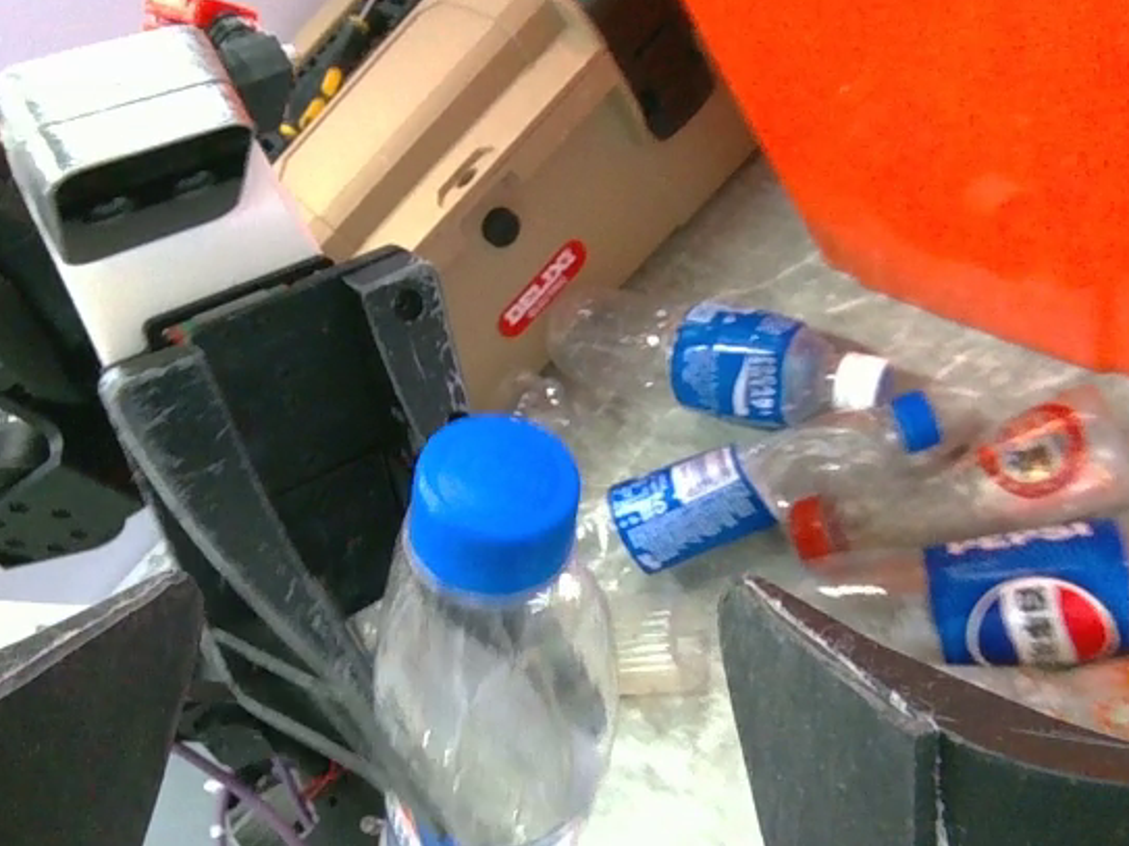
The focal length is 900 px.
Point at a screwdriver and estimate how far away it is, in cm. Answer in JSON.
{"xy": [327, 67], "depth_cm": 56.3}
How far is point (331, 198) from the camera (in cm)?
50.0
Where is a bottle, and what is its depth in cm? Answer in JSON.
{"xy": [1051, 597], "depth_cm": 36.6}
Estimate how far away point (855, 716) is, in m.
0.094
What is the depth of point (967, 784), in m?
0.072
